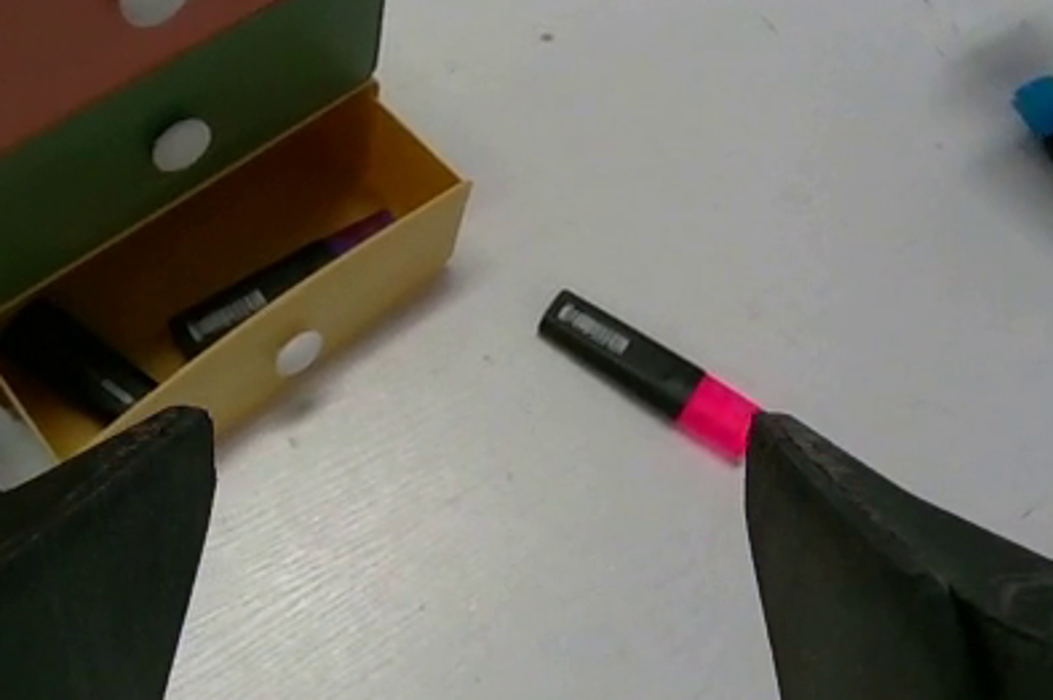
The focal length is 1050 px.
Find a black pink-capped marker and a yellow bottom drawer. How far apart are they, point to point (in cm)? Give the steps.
Black pink-capped marker: pixel (599, 340), depth ≈ 45.8 cm
Yellow bottom drawer: pixel (351, 161), depth ≈ 47.5 cm
Gap in the image plane ≈ 13.7 cm
Depth gap = 47.5 - 45.8 = 1.7 cm
Straight-line distance = √(gap in the image plane² + depth gap²) = √(13.7² + 1.7²) = 13.8 cm
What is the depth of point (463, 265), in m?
0.479
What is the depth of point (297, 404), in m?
0.437
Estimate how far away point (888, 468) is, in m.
0.467
